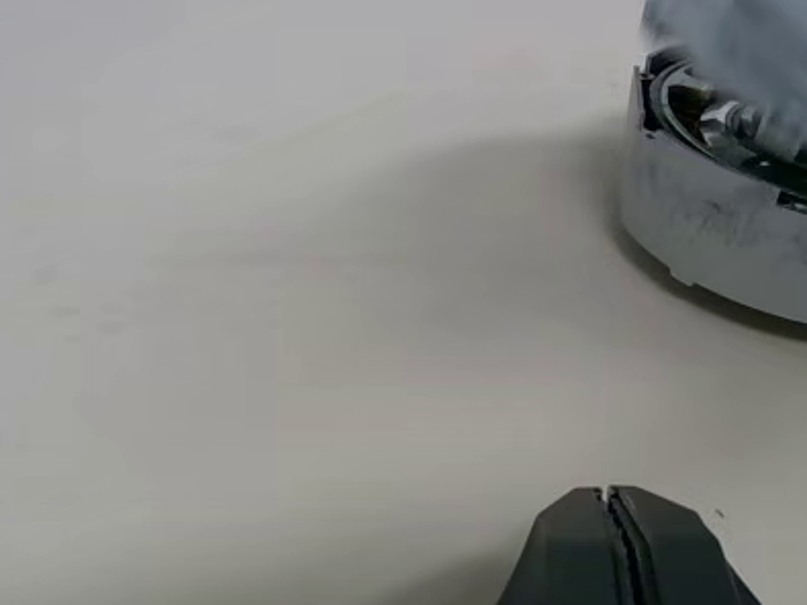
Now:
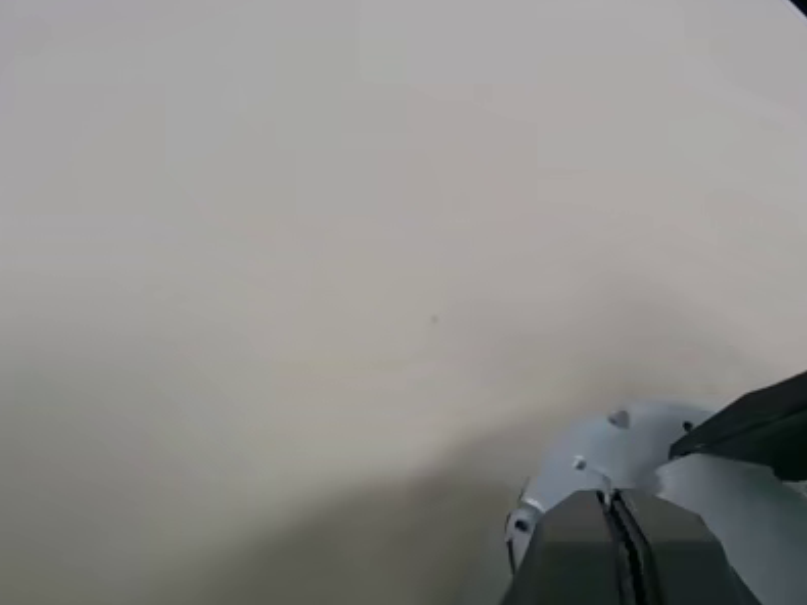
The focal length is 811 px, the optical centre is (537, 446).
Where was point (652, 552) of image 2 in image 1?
on the gripper
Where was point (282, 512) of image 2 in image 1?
[511, 142]
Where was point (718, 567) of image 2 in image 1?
on the gripper
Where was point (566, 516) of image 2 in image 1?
on the gripper
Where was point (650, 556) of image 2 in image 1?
on the gripper
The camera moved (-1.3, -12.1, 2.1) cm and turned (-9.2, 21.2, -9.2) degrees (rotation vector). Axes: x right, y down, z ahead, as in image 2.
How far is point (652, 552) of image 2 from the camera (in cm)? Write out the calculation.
Same point in image 1: it moves with the camera, so can't triangulate
Depth ≈ 7.5 cm
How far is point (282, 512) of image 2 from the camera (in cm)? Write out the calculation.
Same point in image 1: (511, 142)
Lens distortion: small
Without the rotation = (511, 142) rotated by (9.2, -21.2, 9.2) degrees = (249, -76)
Disparity in y = -76 − 512 = -588 px
Pixels from centre = -76 − 446 = -522 px
Depth = (focal length × move down − pixels from centre × move ahead) ÷ disparity = (811 × (-12.1) − (-522) × 2.1) ÷ (-588) = (-9813.1 − (-1096.2)) ÷ (-588) = -8716.9 ÷ (-588) = 14.8 cm
